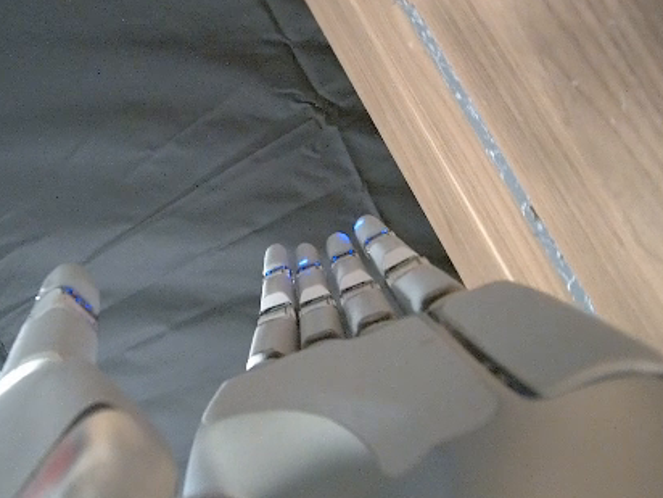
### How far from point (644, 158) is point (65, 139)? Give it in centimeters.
It comes to 75.6 centimeters.

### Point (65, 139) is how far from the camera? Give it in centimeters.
Close to 58.5 centimeters.

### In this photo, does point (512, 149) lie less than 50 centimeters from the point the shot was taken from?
yes

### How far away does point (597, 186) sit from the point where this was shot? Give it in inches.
It's 7.9 inches away.

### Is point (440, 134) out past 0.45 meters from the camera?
no

